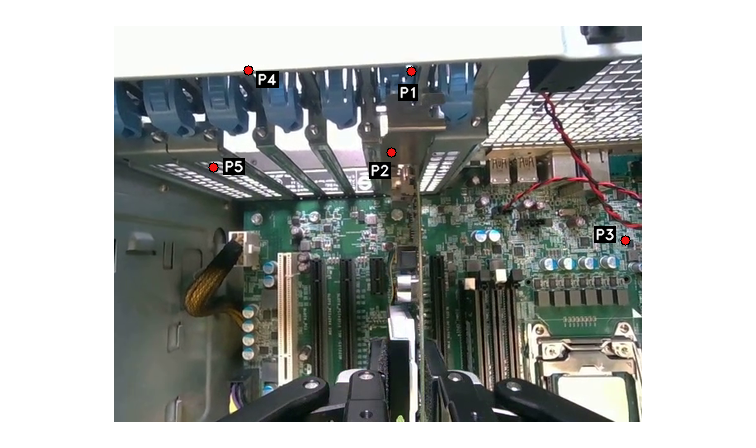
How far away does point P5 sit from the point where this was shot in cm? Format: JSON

{"estimate_cm": 15}

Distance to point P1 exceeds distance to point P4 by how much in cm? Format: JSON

{"estimate_cm": 3}

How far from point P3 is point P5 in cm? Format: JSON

{"estimate_cm": 26}

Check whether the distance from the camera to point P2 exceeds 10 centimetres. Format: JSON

{"estimate": true}

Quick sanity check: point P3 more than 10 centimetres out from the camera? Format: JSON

{"estimate": true}

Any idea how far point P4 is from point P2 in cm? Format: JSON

{"estimate_cm": 7}

